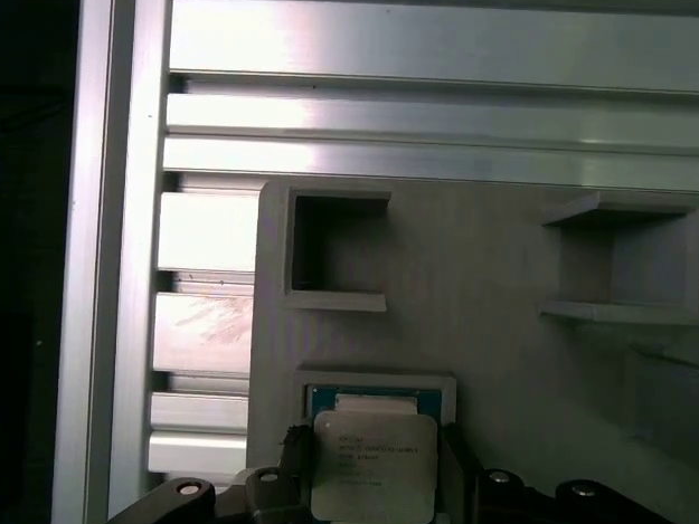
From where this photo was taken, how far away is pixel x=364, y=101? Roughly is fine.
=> approximately 18 centimetres
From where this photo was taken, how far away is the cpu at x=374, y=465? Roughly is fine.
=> approximately 15 centimetres
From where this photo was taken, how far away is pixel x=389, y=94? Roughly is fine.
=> approximately 18 centimetres
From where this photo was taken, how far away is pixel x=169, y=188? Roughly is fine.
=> approximately 18 centimetres
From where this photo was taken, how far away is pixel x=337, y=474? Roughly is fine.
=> approximately 15 centimetres
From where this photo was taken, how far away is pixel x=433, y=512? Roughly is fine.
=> approximately 15 centimetres
